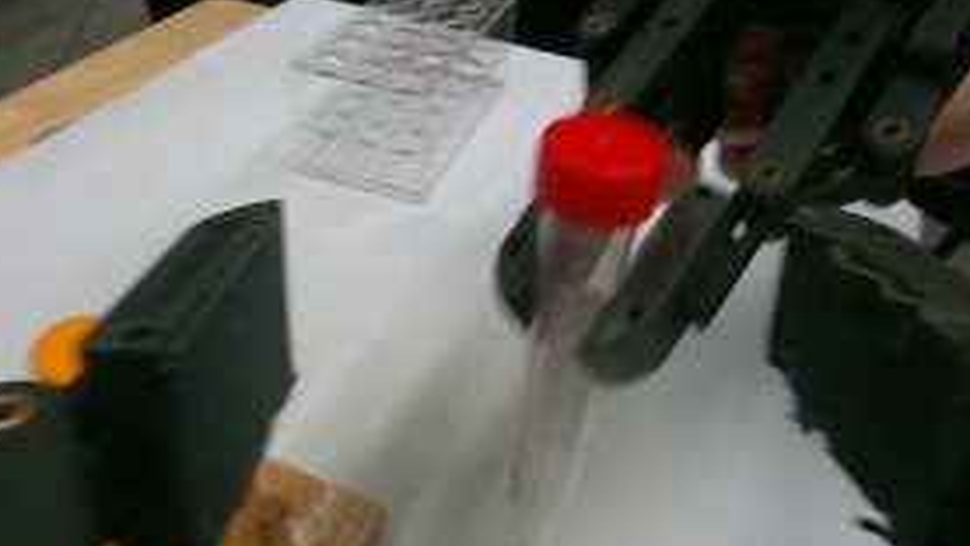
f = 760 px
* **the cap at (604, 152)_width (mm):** 19
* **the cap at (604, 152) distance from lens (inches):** 5
